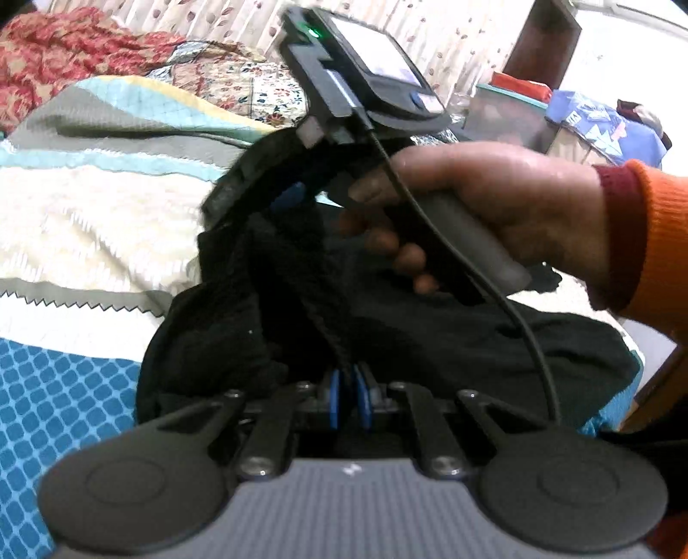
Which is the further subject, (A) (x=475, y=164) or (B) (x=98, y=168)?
(B) (x=98, y=168)

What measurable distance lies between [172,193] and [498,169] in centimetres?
33.0

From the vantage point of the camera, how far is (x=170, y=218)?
0.26 m

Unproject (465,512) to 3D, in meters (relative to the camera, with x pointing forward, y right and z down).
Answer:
(0.045, 0.020, 0.038)

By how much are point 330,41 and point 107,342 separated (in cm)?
18.9

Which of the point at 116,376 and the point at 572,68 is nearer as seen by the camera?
the point at 116,376

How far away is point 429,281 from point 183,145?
496 millimetres

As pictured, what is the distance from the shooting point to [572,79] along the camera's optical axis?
131.8cm

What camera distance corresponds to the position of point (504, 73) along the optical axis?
3.733 ft

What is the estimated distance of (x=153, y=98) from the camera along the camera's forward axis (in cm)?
44.4

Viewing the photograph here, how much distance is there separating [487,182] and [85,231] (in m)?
0.28

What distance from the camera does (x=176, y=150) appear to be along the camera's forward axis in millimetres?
425

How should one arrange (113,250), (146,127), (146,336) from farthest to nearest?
(146,127), (113,250), (146,336)

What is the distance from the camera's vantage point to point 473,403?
0.09 metres

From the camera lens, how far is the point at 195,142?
46.4cm

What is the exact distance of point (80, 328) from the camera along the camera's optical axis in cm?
13.6

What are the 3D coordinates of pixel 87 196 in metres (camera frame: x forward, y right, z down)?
(0.233, -0.271, -0.103)

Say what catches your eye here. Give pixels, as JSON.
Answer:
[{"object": "cream zigzag band", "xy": [86, 215]}, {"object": "red floral quilt", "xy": [65, 43]}]
